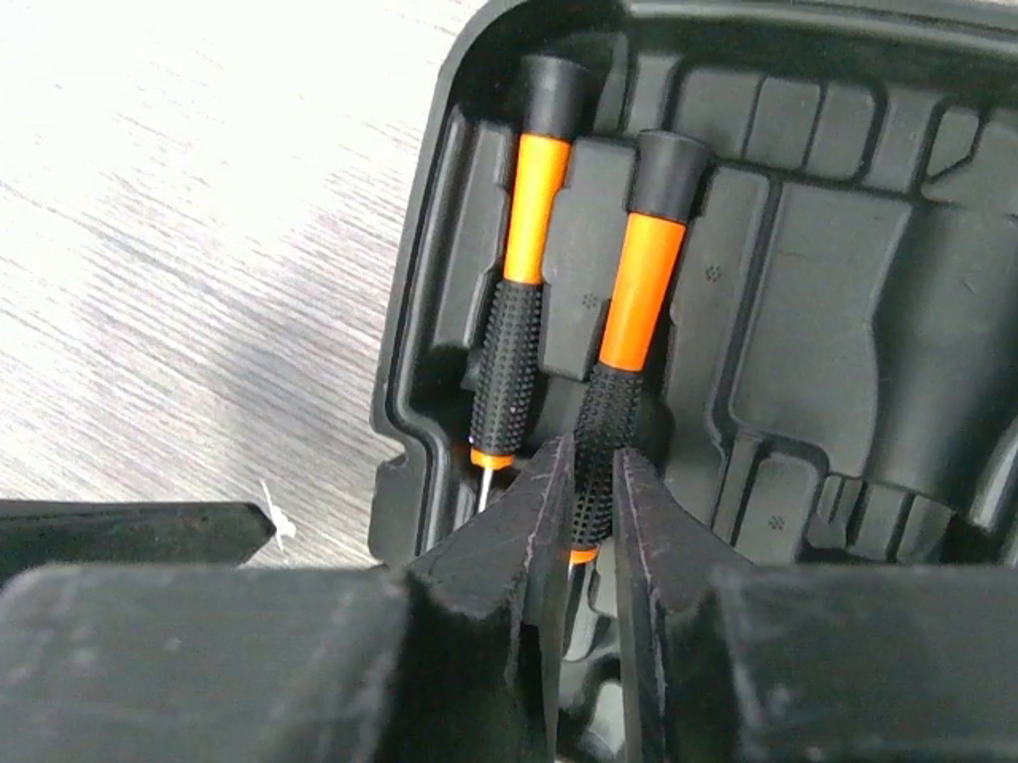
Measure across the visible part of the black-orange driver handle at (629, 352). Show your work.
Physical size ≈ 9.1 cm
Edge pixels: (587, 551), (677, 134)
Size in pixels = √((677 − 587)² + (551 − 134)²) = 427 px
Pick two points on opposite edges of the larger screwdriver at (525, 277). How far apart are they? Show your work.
Physical size ≈ 9.4 cm
Edge pixels: (497, 469), (559, 57)
Size in pixels = √((559 − 497)² + (469 − 57)²) = 417 px
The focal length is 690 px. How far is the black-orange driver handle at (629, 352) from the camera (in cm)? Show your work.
Distance from the camera = focal length × physical size ÷ size in pixels = 690 × 9.1 ÷ 427 = 14.7 cm
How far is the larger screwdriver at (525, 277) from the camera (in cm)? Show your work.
Distance from the camera = focal length × physical size ÷ size in pixels = 690 × 9.4 ÷ 417 = 15.6 cm
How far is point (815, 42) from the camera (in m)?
0.133
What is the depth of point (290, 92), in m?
0.193
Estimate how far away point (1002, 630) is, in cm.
3.2
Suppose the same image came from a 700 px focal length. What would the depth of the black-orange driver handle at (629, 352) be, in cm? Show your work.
Distance from the camera = focal length × physical size ÷ size in pixels = 700 × 9.1 ÷ 427 = 14.9 cm
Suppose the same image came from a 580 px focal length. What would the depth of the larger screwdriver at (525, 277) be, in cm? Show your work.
Distance from the camera = focal length × physical size ÷ size in pixels = 580 × 9.4 ÷ 417 = 13.1 cm
